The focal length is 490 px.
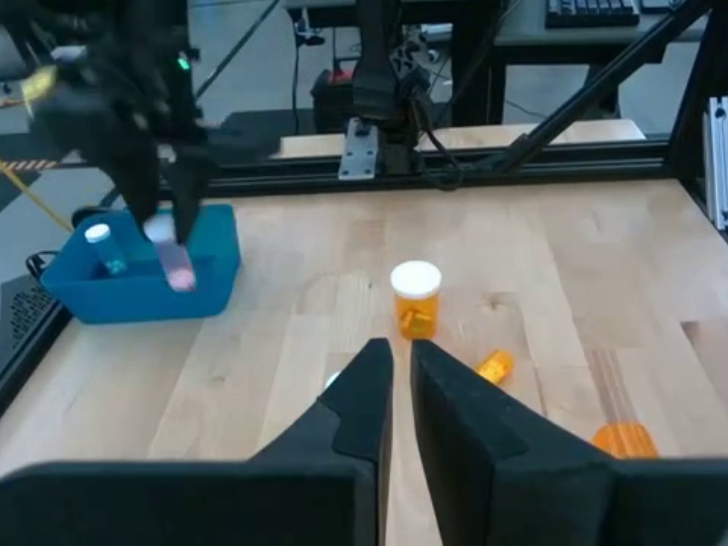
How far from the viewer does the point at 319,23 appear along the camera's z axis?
40.14 inches

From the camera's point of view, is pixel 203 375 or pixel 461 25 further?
pixel 461 25

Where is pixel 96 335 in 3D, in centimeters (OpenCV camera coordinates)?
(-28.5, 6.7, 51.5)

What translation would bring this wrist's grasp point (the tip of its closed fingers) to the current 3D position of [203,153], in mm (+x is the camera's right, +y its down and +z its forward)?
(-119, -102, 228)

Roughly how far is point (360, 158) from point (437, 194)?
129 millimetres

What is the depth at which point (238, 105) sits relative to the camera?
3.087m

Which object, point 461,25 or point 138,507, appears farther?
point 461,25

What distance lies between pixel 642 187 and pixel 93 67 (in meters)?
0.613

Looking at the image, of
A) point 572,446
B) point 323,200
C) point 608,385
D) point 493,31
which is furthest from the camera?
point 493,31

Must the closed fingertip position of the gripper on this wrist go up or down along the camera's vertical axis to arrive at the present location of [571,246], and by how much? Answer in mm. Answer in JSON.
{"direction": "up", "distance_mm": 50}

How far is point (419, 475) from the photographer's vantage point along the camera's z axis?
0.370m

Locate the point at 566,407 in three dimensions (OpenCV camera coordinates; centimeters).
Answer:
(16.5, 11.0, 40.1)

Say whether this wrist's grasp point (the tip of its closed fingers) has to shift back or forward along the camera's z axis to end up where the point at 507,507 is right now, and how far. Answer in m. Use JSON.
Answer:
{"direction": "back", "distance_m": 0.054}

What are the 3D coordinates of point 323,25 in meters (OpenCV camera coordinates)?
(-0.084, -0.517, 1.022)

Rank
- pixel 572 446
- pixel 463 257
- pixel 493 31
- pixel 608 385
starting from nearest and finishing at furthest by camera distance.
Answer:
pixel 572 446 → pixel 608 385 → pixel 463 257 → pixel 493 31

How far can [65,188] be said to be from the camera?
2510mm

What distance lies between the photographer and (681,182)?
62.4 cm

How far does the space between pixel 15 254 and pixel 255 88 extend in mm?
1823

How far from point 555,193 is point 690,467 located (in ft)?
2.117

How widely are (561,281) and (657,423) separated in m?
0.170

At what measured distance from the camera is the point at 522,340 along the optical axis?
18.06 inches

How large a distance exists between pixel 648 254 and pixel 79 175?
2.826m

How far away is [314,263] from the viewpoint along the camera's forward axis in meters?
0.574

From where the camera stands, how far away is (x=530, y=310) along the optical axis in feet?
1.593

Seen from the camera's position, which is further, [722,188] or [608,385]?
[722,188]

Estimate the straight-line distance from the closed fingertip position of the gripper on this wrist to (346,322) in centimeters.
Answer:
38.9

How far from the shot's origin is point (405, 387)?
432 millimetres
